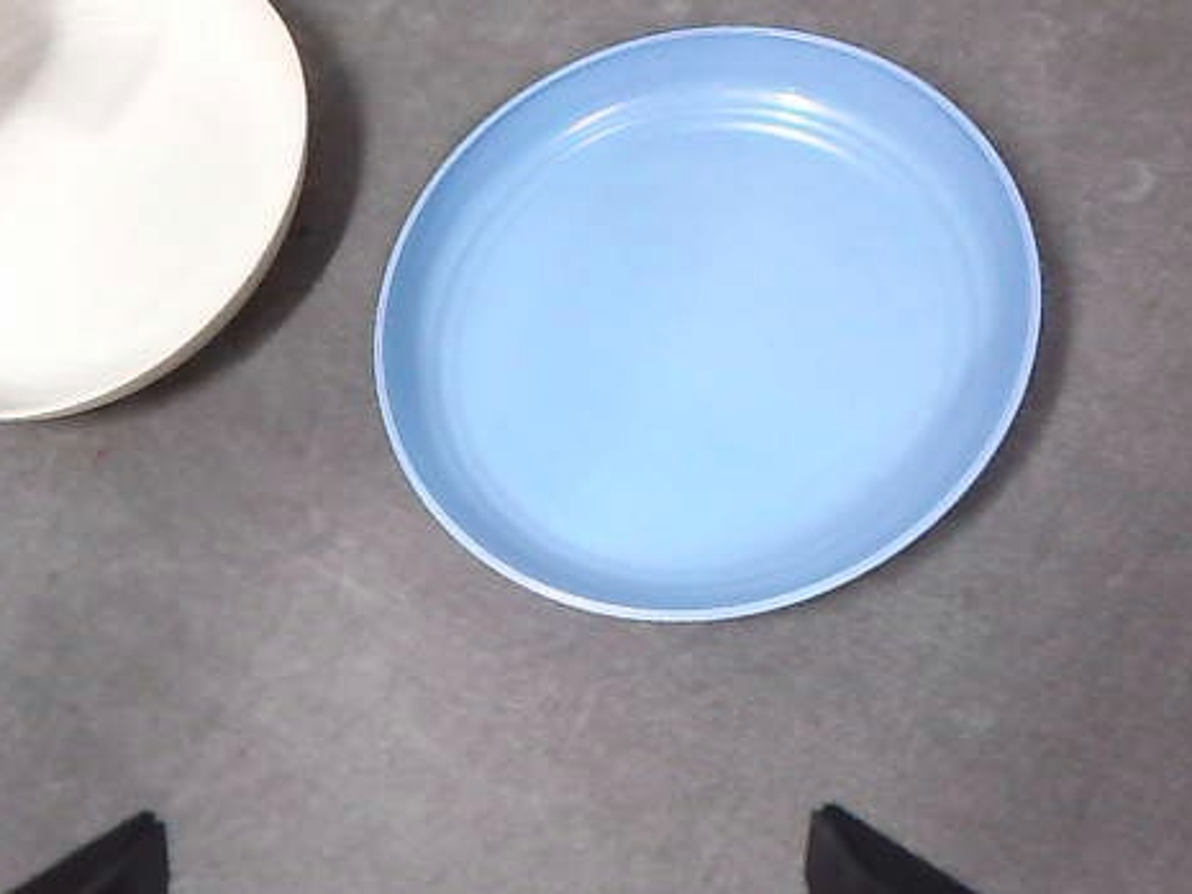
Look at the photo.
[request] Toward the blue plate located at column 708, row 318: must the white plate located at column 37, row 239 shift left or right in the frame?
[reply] right
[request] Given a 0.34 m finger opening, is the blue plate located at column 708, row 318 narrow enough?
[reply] yes
